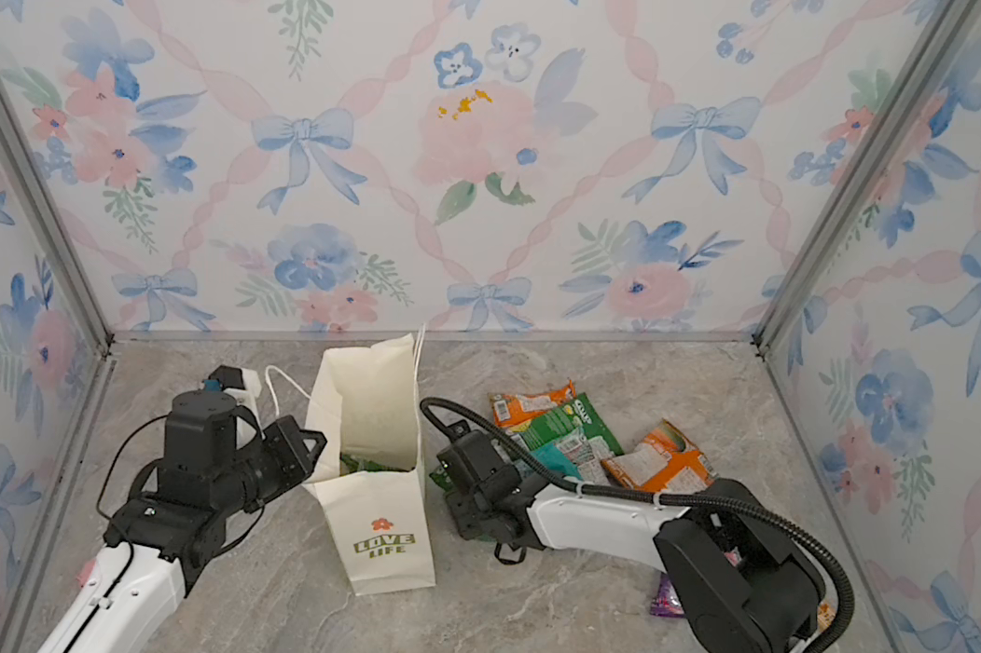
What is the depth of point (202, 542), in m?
0.576
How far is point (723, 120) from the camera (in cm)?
96.8
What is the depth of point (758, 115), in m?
0.958
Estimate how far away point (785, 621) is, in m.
0.526
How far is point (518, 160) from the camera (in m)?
1.022
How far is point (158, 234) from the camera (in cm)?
110.8
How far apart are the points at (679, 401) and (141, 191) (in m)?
0.909
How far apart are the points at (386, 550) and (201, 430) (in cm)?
34.2
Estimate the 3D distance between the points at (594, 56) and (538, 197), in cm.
21.3
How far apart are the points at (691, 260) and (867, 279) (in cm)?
24.9
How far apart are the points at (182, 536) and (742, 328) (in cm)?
109.5
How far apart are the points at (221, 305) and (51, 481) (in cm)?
40.1
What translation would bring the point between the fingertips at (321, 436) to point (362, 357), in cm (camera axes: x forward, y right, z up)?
6.3, 4.5, 9.6
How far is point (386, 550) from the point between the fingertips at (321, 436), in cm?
16.6
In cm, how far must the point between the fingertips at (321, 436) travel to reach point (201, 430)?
23.3
